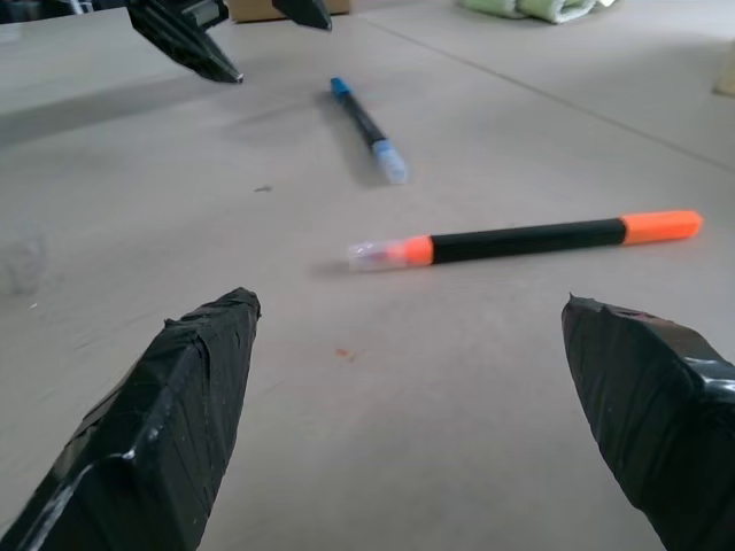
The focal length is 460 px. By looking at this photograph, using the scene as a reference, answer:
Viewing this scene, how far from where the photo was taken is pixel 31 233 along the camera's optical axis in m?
0.217

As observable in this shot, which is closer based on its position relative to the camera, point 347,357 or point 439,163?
point 347,357

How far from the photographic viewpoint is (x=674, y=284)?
158 mm

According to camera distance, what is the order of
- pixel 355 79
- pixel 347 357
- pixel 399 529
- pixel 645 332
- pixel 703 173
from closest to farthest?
pixel 645 332 → pixel 399 529 → pixel 347 357 → pixel 703 173 → pixel 355 79

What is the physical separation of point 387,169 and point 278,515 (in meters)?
0.166

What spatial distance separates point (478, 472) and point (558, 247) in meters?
0.100

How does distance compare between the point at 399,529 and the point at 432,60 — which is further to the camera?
the point at 432,60

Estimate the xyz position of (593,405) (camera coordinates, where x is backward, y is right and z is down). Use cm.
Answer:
(-8.5, 4.4, 2.5)

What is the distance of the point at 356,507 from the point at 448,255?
0.100m

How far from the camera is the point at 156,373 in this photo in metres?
0.063

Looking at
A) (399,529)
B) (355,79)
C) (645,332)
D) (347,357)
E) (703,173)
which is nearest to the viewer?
(645,332)

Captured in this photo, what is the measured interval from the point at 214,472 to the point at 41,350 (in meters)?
0.126

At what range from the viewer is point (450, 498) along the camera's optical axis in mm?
109

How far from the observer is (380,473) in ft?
0.383

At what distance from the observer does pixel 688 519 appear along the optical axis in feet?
0.203

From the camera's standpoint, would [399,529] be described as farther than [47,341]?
No

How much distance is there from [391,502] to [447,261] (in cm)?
9.5

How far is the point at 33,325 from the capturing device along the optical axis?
171 millimetres

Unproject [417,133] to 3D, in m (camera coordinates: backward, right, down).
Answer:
(-0.256, 0.031, -0.080)

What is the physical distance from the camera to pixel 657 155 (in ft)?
0.717

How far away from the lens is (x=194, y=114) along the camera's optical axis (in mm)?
307

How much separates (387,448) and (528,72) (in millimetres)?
284

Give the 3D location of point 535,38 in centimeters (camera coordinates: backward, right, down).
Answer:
(-36.5, 14.0, -19.2)
